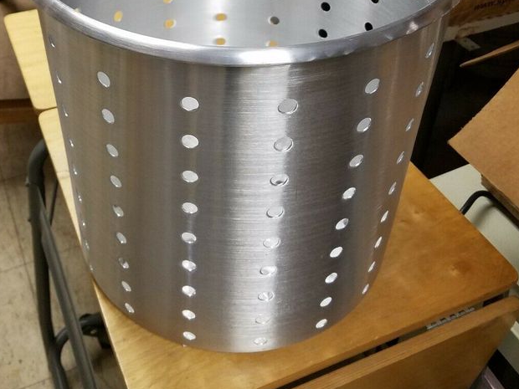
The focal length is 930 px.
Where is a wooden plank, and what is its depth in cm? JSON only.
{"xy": [384, 314], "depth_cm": 86.0}
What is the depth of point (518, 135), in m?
0.952
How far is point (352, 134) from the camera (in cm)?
66.9
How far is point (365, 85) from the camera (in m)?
0.644
